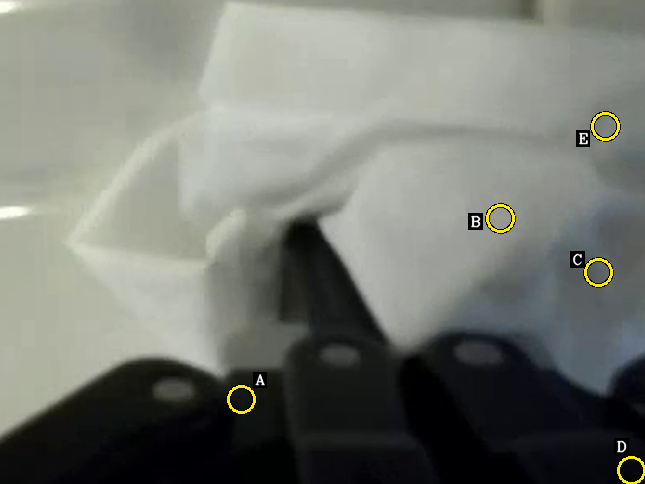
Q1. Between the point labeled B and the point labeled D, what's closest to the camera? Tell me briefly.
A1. Going with the point labeled D.

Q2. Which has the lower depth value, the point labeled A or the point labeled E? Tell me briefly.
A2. Looks like the point labeled A.

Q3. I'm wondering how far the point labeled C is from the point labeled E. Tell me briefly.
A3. The distance is about 1.9 centimeters.

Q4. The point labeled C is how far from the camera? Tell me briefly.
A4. It's roughly 16.2 centimeters from the lens.

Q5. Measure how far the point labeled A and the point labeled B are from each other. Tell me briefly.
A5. Roughly 4.2 centimeters.

